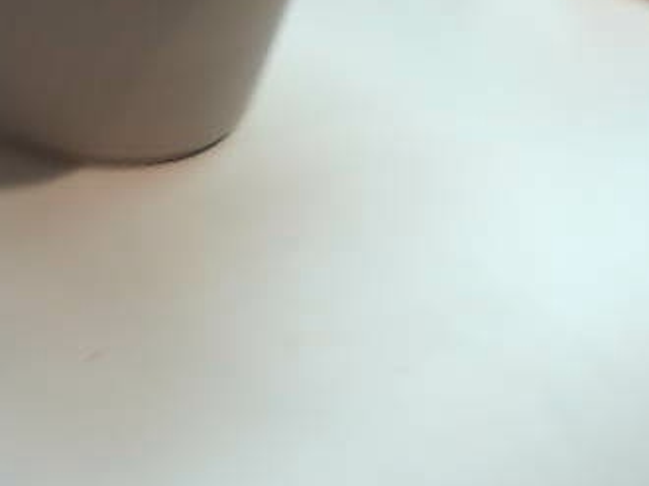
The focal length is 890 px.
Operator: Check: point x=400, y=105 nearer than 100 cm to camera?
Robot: yes
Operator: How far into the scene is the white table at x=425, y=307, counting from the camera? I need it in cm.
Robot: 43.0 cm
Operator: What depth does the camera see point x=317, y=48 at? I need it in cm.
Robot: 58.7 cm
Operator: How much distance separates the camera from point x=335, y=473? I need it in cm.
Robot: 34.4 cm
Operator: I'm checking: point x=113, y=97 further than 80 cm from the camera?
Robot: no
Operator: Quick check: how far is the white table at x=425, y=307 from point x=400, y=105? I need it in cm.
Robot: 17.9 cm
